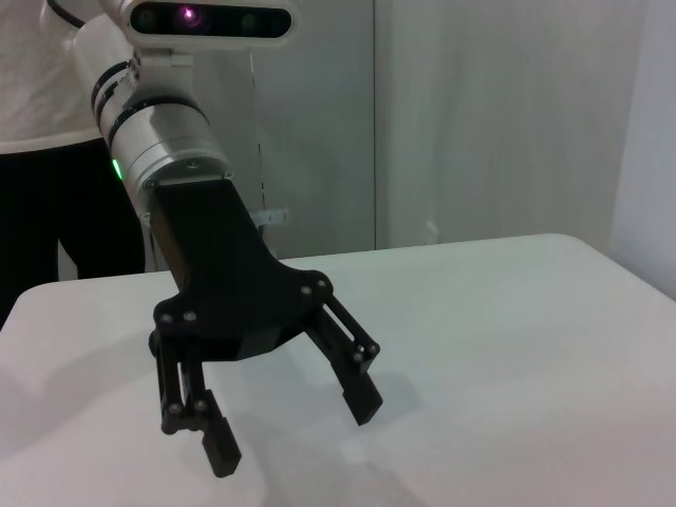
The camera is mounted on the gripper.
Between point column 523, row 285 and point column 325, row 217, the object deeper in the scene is point column 325, row 217.
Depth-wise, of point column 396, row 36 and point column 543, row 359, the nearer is point column 543, row 359.
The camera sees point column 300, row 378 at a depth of 0.5 m.
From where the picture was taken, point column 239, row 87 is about 1.8 m away.
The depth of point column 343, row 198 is 2.0 m.
